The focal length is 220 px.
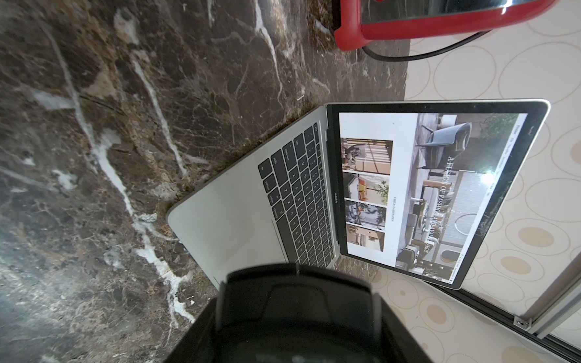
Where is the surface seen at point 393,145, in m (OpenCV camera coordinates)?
(0.127, -0.042, 0.267)

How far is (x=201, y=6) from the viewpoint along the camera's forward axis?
157 mm

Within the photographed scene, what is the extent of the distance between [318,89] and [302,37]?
58mm

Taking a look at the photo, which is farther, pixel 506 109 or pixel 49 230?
pixel 506 109

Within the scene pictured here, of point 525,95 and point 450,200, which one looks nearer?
point 450,200

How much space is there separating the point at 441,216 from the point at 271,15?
305 millimetres

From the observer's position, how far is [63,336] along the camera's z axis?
15.3cm

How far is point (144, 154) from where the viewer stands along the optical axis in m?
0.157

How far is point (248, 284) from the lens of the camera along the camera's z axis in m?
0.066

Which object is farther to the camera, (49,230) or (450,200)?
(450,200)

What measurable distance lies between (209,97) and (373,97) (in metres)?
0.309

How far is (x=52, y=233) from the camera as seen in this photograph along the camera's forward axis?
134 mm

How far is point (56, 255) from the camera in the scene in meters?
0.138

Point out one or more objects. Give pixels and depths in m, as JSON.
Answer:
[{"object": "laptop", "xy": [241, 221], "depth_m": 0.232}, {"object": "blurred black housing", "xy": [295, 327], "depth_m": 0.060}]

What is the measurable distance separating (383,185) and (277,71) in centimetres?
20.1

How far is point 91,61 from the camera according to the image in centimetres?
12.6

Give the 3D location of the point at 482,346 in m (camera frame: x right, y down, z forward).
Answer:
(0.581, 0.469, 0.648)

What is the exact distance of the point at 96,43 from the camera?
12.6 centimetres
